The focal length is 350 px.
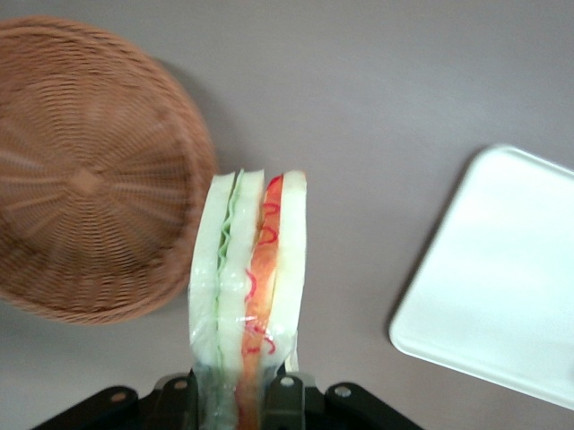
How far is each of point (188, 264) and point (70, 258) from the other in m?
0.144

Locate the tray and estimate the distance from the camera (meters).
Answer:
[493, 288], 0.402 meters

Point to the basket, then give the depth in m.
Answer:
(89, 170), 0.357 m

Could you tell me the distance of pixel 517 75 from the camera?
0.349 m

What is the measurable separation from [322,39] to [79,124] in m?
0.255

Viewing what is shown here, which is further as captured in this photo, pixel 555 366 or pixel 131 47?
pixel 555 366

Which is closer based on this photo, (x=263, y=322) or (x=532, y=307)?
(x=263, y=322)

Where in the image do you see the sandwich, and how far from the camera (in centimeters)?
(247, 269), 11.2 centimeters

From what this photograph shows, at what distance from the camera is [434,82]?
35.1 cm

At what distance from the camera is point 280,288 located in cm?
11.1

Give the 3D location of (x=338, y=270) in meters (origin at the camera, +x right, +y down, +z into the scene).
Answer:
(0.056, 0.058, 0.400)

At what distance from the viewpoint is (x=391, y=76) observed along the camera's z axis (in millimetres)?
349

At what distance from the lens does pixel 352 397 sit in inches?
4.08

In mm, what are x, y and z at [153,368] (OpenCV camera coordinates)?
(-169, 186, 431)

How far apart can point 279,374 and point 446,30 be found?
1.181 feet

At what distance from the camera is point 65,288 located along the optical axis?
369mm

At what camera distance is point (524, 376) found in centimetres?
43.1

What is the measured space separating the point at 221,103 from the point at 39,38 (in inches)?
6.41

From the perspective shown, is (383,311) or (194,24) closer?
(194,24)

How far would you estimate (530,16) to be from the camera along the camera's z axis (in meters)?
0.337
